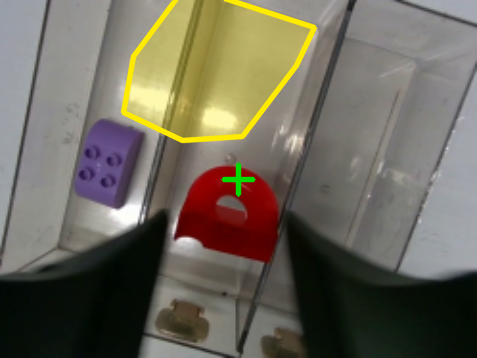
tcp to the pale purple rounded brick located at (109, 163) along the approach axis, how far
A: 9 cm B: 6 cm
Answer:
B
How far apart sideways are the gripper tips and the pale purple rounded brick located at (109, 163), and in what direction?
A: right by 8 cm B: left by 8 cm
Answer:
B
